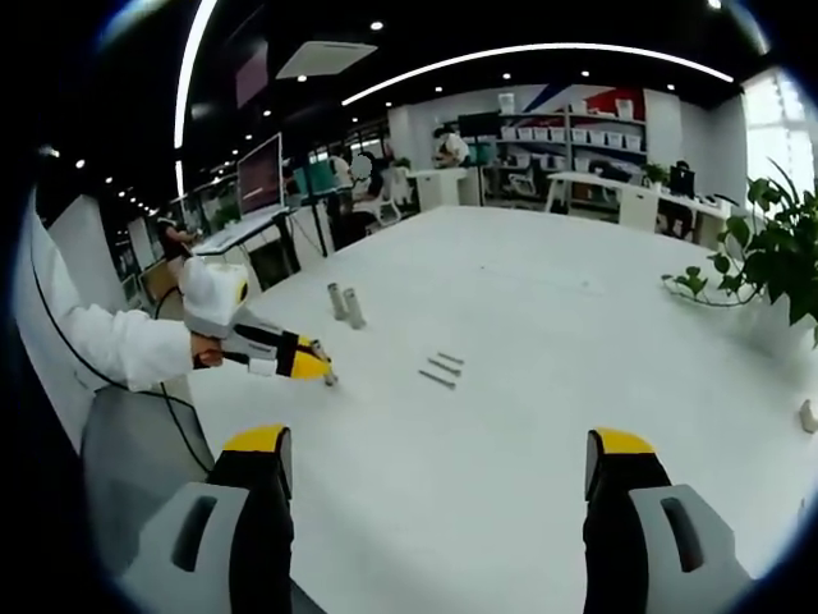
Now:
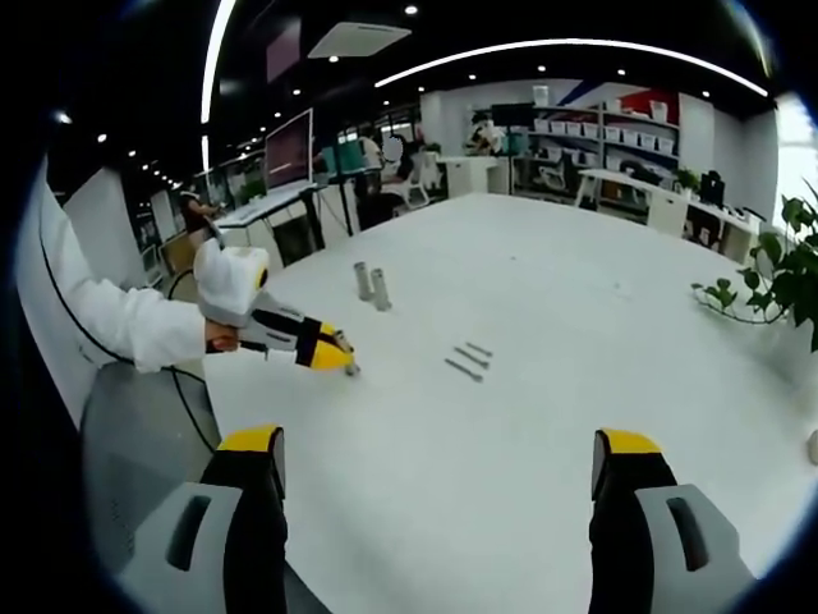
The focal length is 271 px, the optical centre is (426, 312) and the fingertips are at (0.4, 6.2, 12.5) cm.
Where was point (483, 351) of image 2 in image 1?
[455, 360]
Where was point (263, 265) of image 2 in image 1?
[244, 279]
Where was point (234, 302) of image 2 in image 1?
[217, 313]
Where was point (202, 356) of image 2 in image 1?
[189, 371]
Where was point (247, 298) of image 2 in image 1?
[229, 310]
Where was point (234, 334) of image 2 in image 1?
[218, 346]
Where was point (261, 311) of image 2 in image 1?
[242, 326]
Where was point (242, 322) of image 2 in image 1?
[224, 333]
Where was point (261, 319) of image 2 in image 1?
[242, 332]
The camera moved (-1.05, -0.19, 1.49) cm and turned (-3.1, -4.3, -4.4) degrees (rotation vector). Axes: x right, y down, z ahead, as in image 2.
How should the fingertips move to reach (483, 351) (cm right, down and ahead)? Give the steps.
In image 1: (455, 360)
Lens distortion: too large to triangulate
Depth by eye ≈ 32.8 cm
Right of the camera ≈ 7.1 cm
Down from the camera ≈ 4.8 cm
From the fingertips = (right, down, depth) - fingertips = (7.1, 4.8, 32.8) - (0.4, 6.2, 12.5) = (6.7, -1.4, 20.3) cm
Between the fingers? no
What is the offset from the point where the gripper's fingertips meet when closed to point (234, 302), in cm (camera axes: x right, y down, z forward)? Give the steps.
In image 1: (217, 313)
Lens distortion: too large to triangulate
Depth by eye ≈ 20.5 cm
Right of the camera ≈ -17.8 cm
Down from the camera ≈ -0.9 cm
From the fingertips = (right, down, depth) - fingertips = (-17.8, -0.9, 20.5) - (0.4, 6.2, 12.5) = (-18.2, -7.1, 8.0) cm
Between the fingers? no
